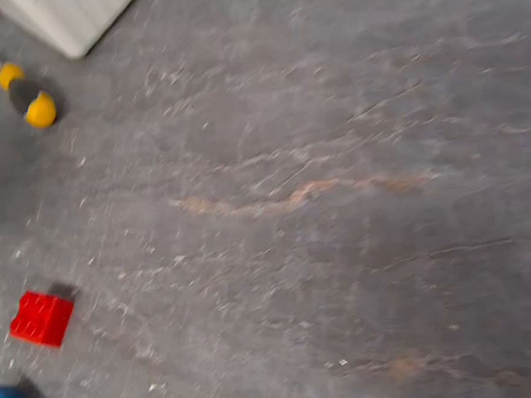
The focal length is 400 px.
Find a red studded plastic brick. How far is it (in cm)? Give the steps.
Pixel: (45, 311)
Opposite edges: (18, 312), (66, 325)
Size in pixels = sqrt((66 - 18)^2 + (325 - 312)^2) = 50 px
Actual size: about 3.5 cm
Depth = focal length * actual size / size in pixels = 400 * 3.5 / 50 = 28.0 cm
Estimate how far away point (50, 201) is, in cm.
35.6
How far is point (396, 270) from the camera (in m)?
0.226
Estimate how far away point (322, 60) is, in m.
0.303
